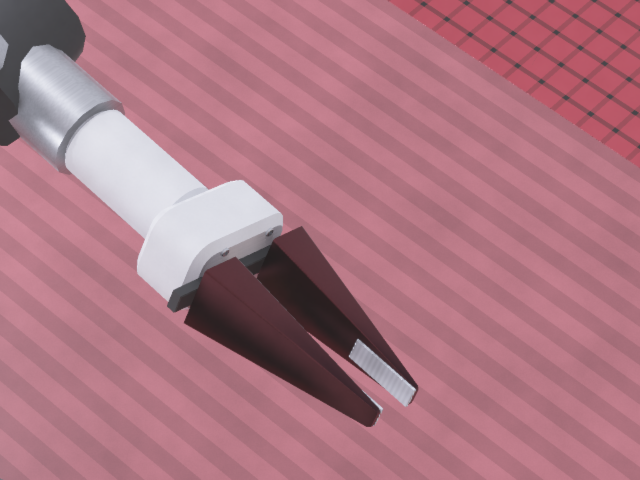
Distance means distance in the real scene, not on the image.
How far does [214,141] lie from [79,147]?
1.321ft

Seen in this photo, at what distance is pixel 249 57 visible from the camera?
153.7cm

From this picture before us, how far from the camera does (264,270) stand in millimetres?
1079

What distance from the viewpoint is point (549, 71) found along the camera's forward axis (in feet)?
9.044

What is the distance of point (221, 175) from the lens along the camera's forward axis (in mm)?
1470

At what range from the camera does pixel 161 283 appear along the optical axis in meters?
1.057

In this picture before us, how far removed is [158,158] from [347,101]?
0.445m

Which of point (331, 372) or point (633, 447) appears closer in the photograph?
point (331, 372)

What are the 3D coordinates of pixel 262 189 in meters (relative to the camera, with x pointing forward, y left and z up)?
(1.463, 0.039, 0.035)

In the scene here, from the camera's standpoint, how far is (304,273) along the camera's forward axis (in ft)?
3.484

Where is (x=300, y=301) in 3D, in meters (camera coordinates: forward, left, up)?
(1.069, 0.010, -0.031)

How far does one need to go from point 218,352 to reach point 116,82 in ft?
0.804

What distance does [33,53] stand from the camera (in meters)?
1.109

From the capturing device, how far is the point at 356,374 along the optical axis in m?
1.372

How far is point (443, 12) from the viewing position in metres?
2.818

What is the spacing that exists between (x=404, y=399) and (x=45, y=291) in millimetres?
431

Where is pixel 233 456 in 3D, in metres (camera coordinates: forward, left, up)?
(1.334, 0.054, -0.135)

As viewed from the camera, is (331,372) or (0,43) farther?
(0,43)

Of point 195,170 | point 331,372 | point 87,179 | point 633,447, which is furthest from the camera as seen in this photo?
point 195,170

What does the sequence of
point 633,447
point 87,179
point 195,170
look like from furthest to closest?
point 195,170
point 633,447
point 87,179

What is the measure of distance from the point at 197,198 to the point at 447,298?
37.9cm

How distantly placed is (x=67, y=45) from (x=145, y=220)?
0.393 ft
